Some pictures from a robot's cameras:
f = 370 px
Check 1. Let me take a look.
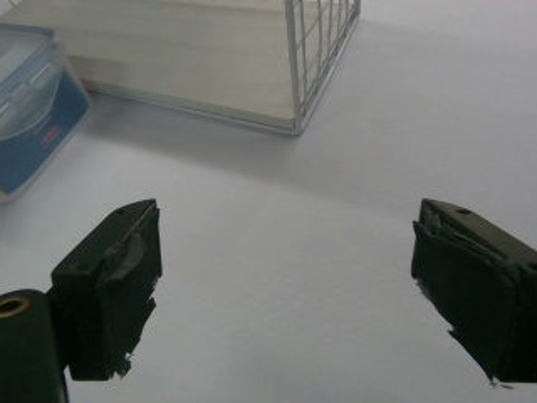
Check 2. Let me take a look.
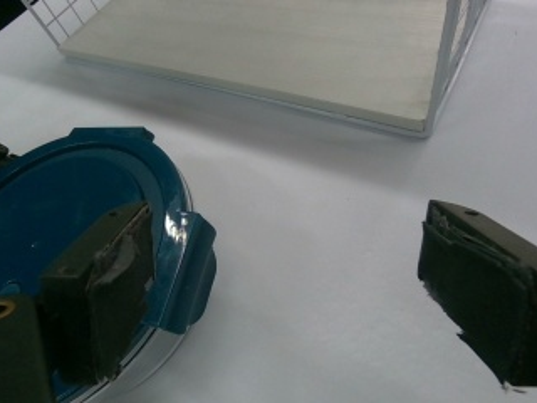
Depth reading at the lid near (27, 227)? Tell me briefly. About 7.3 inches from the camera.
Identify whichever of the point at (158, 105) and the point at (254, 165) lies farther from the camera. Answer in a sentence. It would be the point at (158, 105).
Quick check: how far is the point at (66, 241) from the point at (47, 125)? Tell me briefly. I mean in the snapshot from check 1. roughly 3.5 inches
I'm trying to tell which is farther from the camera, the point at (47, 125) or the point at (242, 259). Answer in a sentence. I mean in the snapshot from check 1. That would be the point at (47, 125).
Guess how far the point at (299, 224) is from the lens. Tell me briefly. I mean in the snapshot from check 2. About 8.8 inches from the camera.
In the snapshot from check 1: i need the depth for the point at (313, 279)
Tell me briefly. About 8.1 inches.
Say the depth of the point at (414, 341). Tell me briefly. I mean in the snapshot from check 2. 7.0 inches from the camera.
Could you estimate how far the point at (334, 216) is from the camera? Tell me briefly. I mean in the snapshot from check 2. 8.8 inches or so.
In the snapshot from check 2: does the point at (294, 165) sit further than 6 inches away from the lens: Yes.
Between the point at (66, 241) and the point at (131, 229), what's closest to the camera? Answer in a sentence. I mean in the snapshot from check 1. The point at (131, 229) is nearer the lens.
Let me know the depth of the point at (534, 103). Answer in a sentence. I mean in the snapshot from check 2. The camera is 9.2 inches from the point at (534, 103).
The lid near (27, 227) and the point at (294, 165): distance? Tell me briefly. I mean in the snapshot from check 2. Roughly 6.4 inches.
